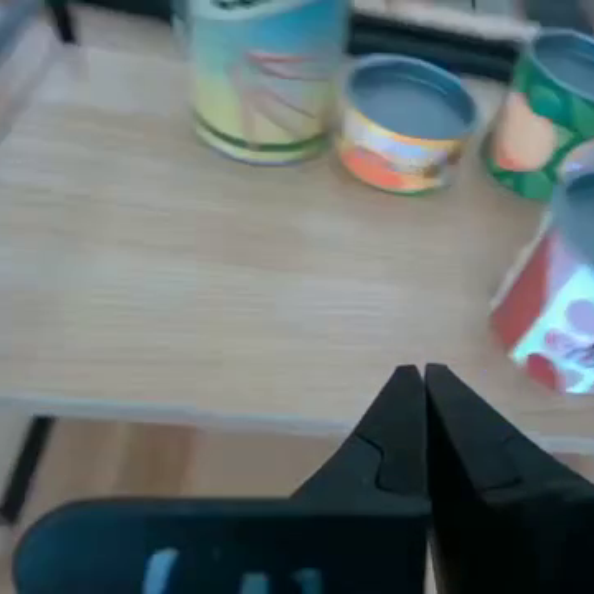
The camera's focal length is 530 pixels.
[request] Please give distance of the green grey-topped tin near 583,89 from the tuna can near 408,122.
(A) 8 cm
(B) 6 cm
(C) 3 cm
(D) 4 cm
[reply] A
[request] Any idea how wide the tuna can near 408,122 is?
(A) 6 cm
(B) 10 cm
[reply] A
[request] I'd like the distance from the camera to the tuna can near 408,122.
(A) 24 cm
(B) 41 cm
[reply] A
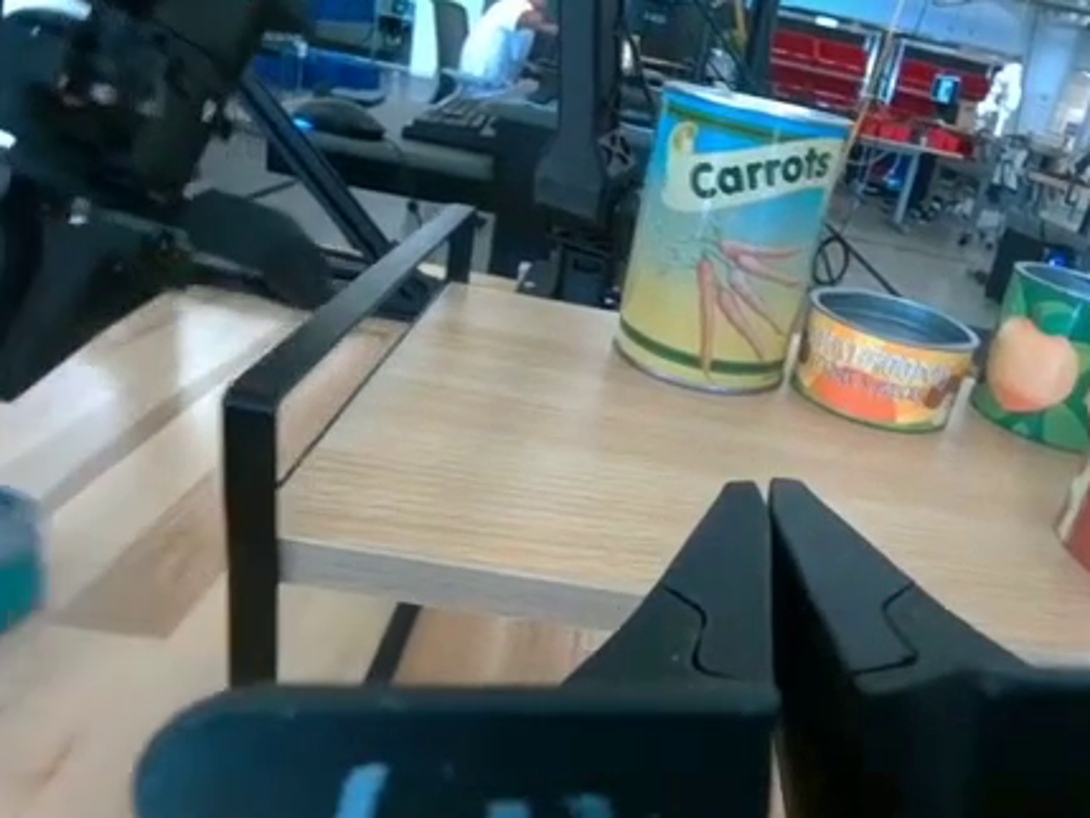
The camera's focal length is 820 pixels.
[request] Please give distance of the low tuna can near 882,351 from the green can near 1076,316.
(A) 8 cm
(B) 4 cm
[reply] A
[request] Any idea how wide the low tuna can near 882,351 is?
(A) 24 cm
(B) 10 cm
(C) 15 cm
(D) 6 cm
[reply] D
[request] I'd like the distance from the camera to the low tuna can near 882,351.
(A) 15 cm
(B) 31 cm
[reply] B
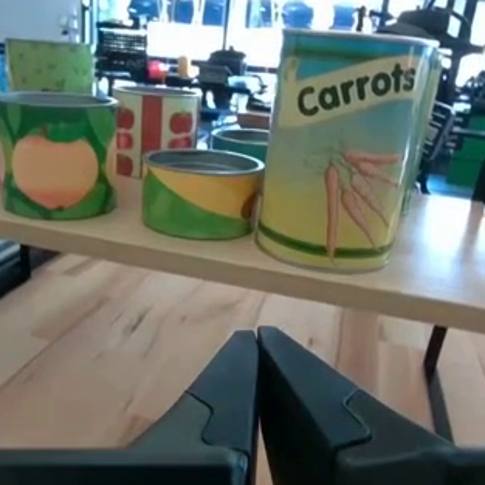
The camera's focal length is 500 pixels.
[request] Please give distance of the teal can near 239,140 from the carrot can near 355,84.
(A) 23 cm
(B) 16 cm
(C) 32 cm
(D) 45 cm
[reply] B
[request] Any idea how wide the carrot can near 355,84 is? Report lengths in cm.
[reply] 6 cm.
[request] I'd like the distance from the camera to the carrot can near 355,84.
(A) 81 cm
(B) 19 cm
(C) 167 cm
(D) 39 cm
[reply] B
